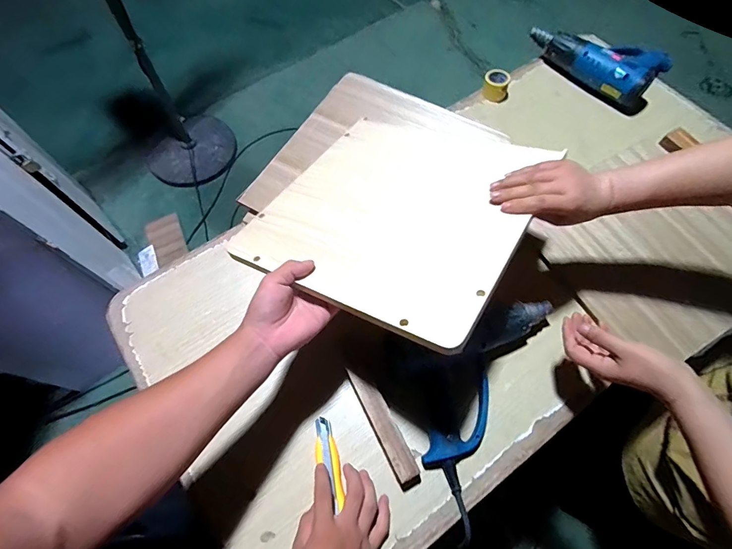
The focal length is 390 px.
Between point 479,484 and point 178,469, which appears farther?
point 479,484

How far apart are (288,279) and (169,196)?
5.432 feet

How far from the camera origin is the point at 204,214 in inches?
73.56

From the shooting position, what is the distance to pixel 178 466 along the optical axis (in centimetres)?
37.3

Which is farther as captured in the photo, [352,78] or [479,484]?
[352,78]

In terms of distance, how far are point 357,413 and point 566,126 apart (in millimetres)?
712

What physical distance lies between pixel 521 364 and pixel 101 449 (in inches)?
21.86

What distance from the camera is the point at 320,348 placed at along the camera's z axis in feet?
2.057

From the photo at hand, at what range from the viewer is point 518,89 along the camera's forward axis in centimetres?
87.1

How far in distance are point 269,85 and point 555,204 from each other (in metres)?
2.170

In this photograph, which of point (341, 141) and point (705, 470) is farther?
point (341, 141)

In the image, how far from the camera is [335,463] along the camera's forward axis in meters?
0.554

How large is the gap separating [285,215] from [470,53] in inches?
90.39

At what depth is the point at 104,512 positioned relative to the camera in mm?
327

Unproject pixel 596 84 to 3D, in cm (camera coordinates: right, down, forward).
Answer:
(49.0, -40.2, 83.7)

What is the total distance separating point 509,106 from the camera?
85.1 cm

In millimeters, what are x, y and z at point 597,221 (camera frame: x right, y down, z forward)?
(425, -97, 723)

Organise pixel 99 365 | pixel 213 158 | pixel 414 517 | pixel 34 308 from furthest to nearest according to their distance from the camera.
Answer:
pixel 213 158 → pixel 99 365 → pixel 34 308 → pixel 414 517

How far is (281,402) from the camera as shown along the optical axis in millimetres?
601

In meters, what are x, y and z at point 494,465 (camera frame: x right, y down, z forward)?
(0.183, 0.272, 0.563)

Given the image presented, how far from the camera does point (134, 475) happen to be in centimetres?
34.6

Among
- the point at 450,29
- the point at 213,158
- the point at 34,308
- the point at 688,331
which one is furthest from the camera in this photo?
the point at 450,29

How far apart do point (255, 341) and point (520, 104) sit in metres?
0.758
